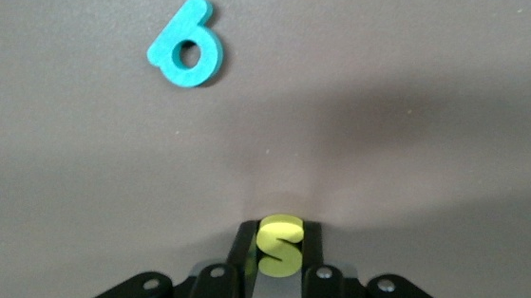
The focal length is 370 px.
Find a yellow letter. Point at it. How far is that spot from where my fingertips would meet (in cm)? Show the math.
Where the fingertips would meet: at (282, 246), depth ≈ 16.4 cm
Yellow letter: at (279, 230), depth ≈ 14.9 cm
Ahead = object depth − fingertip depth = 14.9 − 16.4 = -1.5 cm
Right of the fingertips ≈ 0.0 cm
Down from the fingertips ≈ -1.2 cm
Total distance = √(ahead² + right² + down²) = √((-1.5)² + 0.0² + (-1.2)²) = 1.9 cm
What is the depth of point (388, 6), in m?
0.141
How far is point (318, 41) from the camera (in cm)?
14.4
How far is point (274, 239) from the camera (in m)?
0.150
